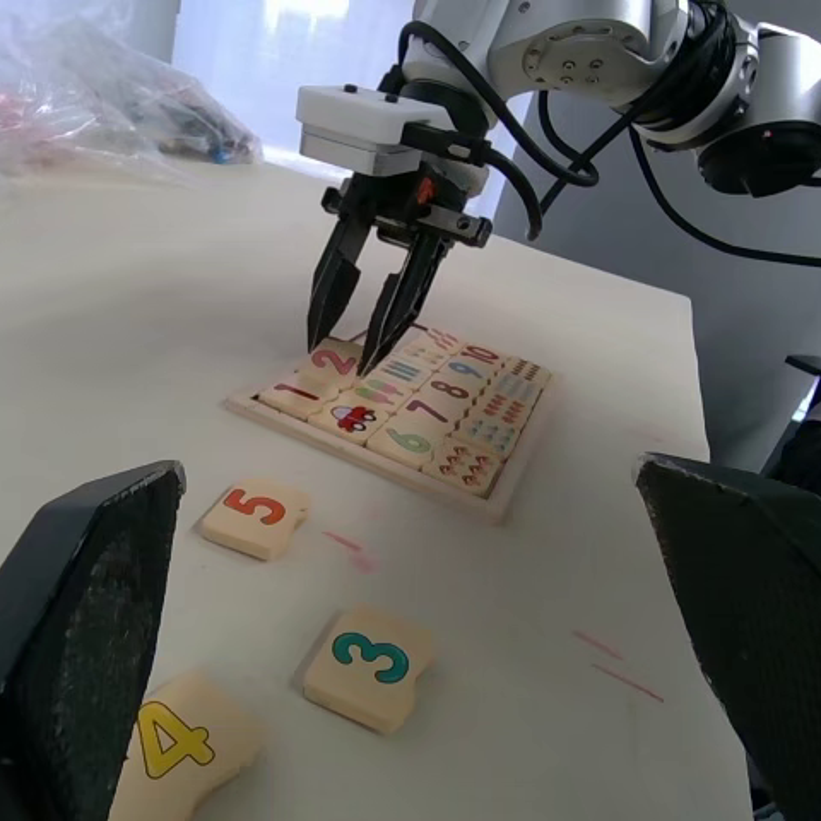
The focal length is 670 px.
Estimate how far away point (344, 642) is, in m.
0.186
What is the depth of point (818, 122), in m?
0.349
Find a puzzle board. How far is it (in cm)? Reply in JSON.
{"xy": [445, 419], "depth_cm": 32.3}
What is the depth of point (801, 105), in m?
0.348
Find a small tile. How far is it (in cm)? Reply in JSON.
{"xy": [370, 662], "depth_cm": 18.0}
